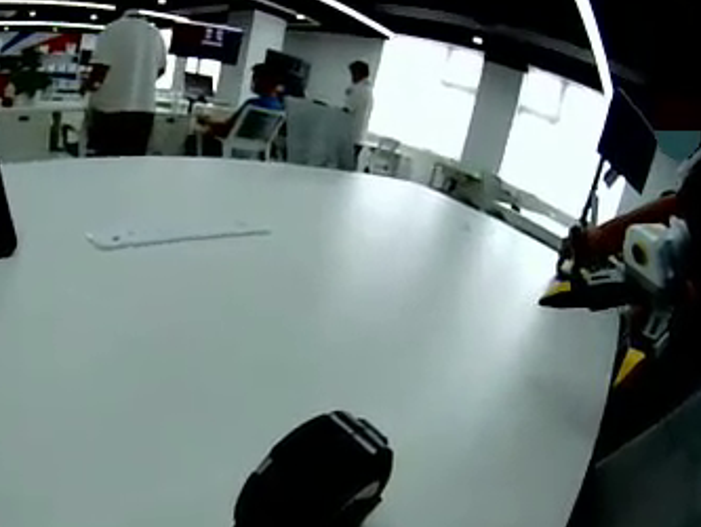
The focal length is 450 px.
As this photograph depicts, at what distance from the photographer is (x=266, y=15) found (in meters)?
6.33

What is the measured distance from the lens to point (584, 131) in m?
5.04

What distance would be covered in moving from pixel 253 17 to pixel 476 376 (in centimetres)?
714.0

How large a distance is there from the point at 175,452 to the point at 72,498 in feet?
0.25

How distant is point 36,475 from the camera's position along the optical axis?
189 mm

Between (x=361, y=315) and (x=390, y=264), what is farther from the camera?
(x=390, y=264)

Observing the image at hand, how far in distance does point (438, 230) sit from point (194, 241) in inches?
29.04

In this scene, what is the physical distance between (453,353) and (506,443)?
15.0 centimetres

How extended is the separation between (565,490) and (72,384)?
1.436 feet

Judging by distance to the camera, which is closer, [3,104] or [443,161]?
[3,104]

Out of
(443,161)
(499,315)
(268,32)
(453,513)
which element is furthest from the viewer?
(268,32)

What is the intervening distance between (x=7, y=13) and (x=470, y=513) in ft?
24.97

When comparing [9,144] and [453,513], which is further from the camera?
[9,144]

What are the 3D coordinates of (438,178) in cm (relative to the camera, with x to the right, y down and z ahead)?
(115.9, -110.3, 558.2)

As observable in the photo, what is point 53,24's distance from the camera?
16.619ft

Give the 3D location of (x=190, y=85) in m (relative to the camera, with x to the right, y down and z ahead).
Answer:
(-1.583, -1.985, 4.320)

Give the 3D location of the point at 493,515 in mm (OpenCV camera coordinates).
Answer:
(121, 181, 291)

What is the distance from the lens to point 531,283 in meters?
1.01

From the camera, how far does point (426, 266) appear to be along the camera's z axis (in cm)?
81.7

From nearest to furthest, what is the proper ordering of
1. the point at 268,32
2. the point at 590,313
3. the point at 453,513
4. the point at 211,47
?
the point at 453,513
the point at 590,313
the point at 211,47
the point at 268,32

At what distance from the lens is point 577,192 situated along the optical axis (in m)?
5.12

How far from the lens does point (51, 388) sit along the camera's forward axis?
25.5cm

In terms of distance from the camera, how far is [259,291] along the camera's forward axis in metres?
0.50
